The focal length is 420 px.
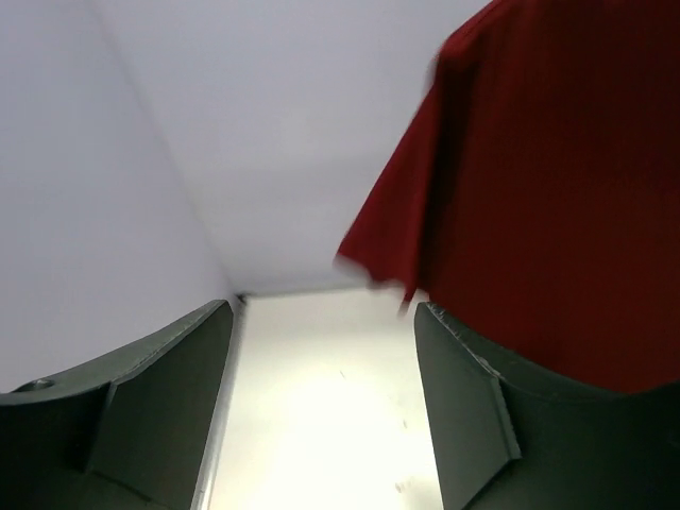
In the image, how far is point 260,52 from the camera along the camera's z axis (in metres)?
0.56

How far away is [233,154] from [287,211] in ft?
0.46

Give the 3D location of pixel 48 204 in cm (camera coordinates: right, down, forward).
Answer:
(-28.2, -5.6, 40.2)

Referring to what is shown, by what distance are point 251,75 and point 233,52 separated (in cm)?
3.7

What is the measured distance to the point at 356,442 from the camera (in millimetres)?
619

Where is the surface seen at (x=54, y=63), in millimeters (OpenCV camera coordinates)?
(-296, -209, 432)

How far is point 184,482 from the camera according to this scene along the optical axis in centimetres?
11.6

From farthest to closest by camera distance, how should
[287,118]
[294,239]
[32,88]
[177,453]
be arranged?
[294,239]
[287,118]
[32,88]
[177,453]

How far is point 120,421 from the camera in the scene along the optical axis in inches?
3.12

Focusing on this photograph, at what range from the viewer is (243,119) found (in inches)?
24.57

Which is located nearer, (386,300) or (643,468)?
(643,468)

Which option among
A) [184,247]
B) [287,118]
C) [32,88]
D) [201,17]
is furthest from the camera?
[184,247]

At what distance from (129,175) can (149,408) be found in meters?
0.53

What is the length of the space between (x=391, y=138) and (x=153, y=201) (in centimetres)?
36.8

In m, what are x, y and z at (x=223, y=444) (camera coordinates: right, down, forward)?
(-0.177, 0.288, 0.648)

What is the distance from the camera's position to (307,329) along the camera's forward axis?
789 mm

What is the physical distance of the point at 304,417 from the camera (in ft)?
2.17

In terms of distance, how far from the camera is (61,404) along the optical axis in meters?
0.06

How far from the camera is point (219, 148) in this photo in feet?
2.16

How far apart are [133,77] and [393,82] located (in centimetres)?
36.5

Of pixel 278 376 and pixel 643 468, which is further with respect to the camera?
pixel 278 376

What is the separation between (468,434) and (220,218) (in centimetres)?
71.6

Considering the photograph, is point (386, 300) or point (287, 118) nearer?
point (287, 118)
